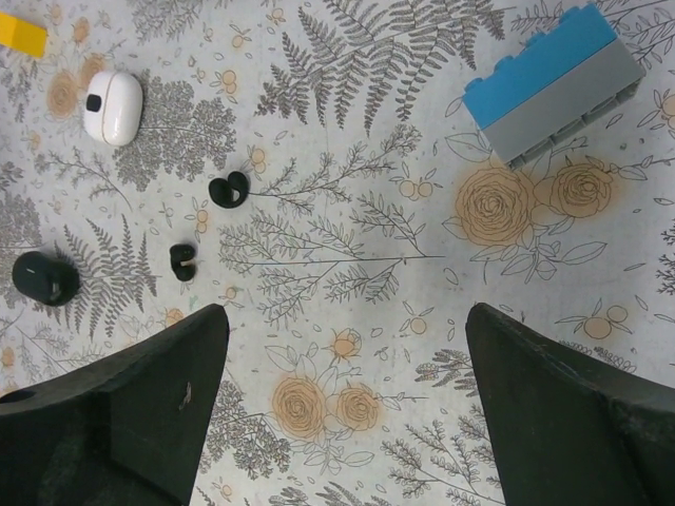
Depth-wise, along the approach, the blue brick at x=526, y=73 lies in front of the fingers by 4.3 in.
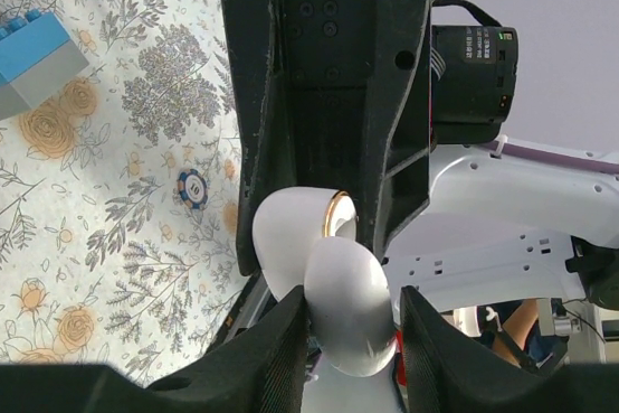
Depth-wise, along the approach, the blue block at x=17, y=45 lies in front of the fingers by 7.4 in.
